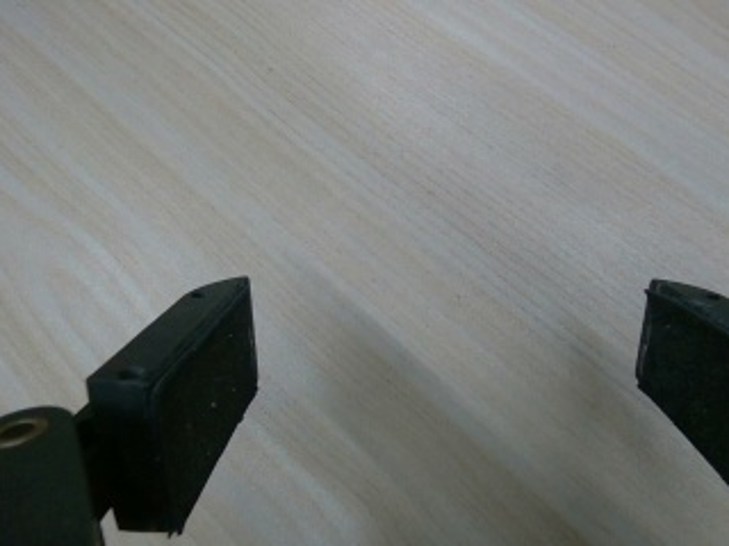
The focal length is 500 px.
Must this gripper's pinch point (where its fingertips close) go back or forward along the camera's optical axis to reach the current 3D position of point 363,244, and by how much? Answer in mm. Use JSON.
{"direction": "forward", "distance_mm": 20}

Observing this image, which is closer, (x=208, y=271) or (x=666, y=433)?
(x=666, y=433)

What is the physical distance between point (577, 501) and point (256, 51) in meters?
0.150

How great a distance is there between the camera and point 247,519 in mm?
121

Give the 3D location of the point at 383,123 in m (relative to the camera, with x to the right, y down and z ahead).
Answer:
(0.006, -0.042, 0.138)

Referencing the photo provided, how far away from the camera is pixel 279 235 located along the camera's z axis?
13.6cm

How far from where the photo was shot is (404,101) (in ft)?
0.453

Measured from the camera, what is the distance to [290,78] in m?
0.147

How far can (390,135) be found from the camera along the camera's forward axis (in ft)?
0.449

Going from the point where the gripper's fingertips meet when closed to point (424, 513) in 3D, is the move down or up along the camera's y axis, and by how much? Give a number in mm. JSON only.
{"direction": "down", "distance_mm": 47}

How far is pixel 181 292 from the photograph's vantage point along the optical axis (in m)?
0.137

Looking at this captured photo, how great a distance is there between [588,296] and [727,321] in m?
0.048

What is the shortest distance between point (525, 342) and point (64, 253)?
12.9 centimetres

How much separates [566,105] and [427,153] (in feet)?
0.130

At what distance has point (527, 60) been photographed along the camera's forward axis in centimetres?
13.4

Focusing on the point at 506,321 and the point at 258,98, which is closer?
the point at 506,321

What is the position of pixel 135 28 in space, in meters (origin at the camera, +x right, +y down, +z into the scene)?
(-0.071, -0.077, 0.161)

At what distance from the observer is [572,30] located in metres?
0.133

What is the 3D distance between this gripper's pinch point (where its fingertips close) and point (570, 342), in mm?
33

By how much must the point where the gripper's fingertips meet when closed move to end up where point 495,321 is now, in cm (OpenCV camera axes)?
(1.5, 0.4, 0.9)

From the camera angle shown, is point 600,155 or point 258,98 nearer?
point 600,155

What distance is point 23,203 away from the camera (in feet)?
0.501

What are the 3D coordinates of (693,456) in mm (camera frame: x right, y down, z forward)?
(75, 42, 106)

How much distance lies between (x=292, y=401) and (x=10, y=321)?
84mm

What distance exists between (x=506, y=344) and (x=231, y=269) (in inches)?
2.95
